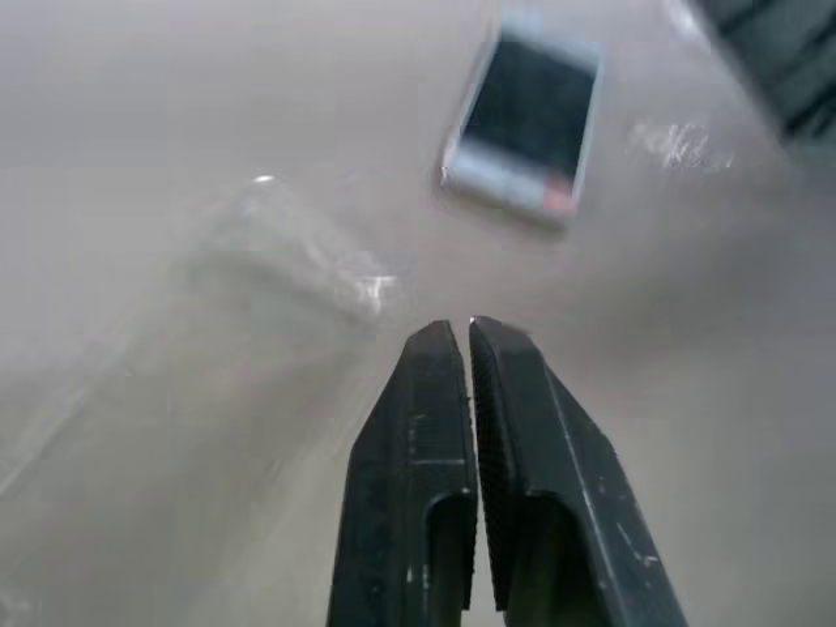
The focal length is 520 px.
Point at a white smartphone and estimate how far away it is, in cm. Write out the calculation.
Position in the image: (515, 150)
Edges: (468, 96), (588, 137)
Size in pixels = √((588 - 468)² + (137 - 96)²) = 127 px
Physical size ≈ 5.4 cm
Depth = focal length · physical size / size in pixels = 520 · 5.4 / 127 = 22.1 cm
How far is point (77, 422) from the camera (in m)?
0.130
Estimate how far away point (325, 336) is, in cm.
15.6
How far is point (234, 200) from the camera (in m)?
0.167
